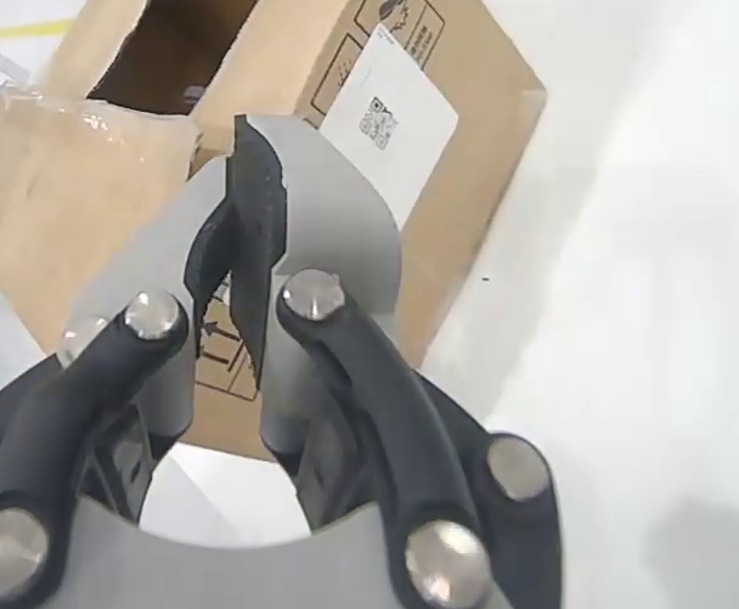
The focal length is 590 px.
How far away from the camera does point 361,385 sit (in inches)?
3.16

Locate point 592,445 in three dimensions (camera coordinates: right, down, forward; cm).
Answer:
(9.0, 5.8, 28.3)

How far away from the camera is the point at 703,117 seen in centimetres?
28.7

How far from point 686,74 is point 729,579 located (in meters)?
0.211

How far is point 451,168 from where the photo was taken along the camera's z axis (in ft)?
0.956

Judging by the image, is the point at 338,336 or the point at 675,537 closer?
the point at 338,336

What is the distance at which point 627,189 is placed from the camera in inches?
11.73

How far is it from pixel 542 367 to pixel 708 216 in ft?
0.320

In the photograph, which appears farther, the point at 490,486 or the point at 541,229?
the point at 541,229

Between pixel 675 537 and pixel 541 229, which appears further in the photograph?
pixel 541 229

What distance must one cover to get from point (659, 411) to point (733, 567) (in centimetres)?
5.6

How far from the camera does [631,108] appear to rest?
12.03 inches

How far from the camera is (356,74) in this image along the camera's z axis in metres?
0.230

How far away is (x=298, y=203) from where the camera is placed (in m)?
0.099

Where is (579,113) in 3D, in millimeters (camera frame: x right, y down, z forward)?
(110, -99, 319)

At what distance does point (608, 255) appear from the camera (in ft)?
0.973

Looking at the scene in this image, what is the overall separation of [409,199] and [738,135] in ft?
0.485

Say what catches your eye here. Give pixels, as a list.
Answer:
- box (280, 48)
